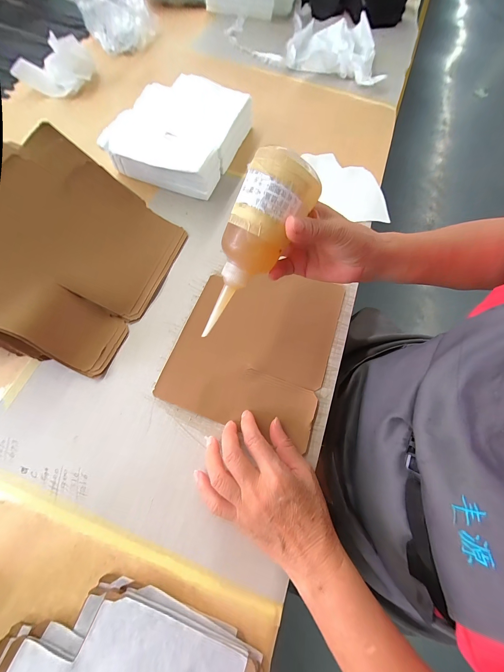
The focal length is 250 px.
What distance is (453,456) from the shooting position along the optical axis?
198 mm

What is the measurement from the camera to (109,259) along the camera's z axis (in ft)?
1.133

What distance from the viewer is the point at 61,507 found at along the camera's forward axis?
0.254m

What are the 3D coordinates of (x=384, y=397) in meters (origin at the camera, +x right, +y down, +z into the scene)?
(0.155, 0.073, 0.302)

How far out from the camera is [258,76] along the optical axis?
0.587m

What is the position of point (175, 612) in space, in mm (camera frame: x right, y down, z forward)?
(-68, 246, 222)

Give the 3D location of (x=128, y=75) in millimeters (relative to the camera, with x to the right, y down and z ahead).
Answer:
(-286, -602, 590)

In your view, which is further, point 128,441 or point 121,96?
point 121,96

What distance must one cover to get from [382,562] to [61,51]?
3.163 feet

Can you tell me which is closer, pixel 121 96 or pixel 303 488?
pixel 303 488

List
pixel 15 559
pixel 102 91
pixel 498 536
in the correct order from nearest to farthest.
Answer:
pixel 498 536 → pixel 15 559 → pixel 102 91

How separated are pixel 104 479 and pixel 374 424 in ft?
1.003

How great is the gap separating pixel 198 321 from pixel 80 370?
0.152 m

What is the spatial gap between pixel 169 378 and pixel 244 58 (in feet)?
2.634

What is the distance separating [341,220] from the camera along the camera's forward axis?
257mm

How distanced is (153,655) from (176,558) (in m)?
0.062

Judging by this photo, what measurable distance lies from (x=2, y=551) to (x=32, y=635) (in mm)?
77

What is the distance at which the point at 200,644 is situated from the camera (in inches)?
8.29

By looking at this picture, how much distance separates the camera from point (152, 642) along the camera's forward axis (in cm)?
21.1

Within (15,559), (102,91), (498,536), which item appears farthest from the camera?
(102,91)

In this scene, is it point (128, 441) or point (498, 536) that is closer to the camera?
point (498, 536)

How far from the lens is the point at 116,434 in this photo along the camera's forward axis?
11.21 inches

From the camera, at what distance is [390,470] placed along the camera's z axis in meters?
0.275
